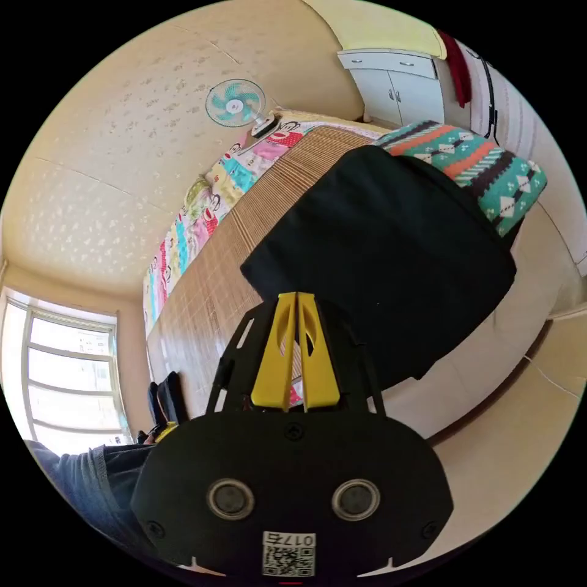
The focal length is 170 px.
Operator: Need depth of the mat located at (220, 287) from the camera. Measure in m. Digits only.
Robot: 0.637
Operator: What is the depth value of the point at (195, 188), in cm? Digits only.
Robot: 89.4
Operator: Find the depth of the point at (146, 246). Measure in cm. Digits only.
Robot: 118.7
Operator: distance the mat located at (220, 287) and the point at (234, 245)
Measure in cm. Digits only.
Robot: 17.3
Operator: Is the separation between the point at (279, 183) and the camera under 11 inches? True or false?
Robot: false
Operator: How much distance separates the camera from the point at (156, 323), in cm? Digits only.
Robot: 101.9
